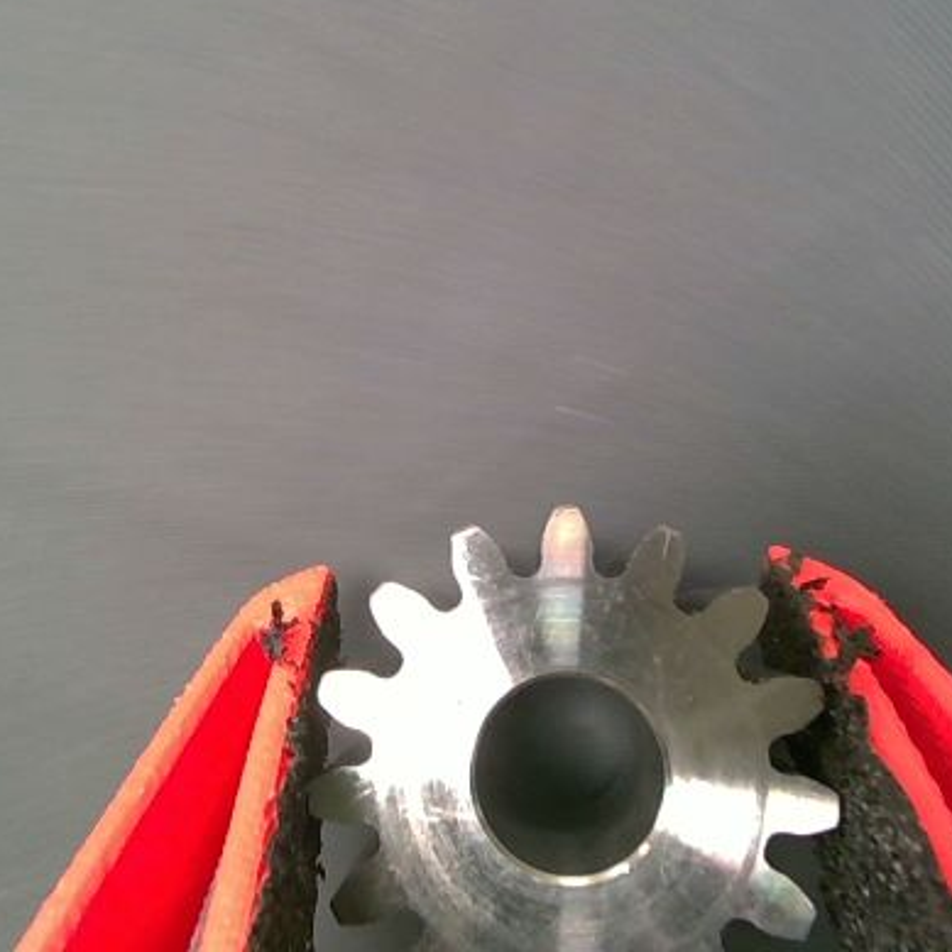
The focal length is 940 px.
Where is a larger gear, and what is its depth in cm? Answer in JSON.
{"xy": [639, 835], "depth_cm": 7.1}
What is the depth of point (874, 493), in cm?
10.8
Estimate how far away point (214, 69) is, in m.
0.12
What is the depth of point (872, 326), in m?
0.11
